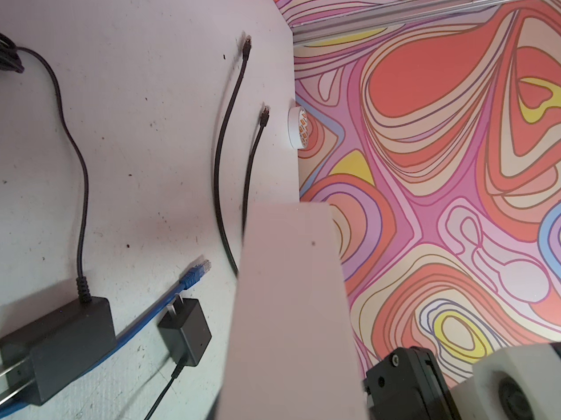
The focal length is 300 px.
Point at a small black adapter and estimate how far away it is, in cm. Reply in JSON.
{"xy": [187, 332], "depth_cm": 27.3}
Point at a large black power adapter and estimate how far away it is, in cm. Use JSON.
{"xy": [60, 350], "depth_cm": 16.8}
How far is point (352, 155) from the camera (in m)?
0.751
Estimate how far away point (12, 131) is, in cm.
17.1
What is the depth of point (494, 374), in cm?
12.4
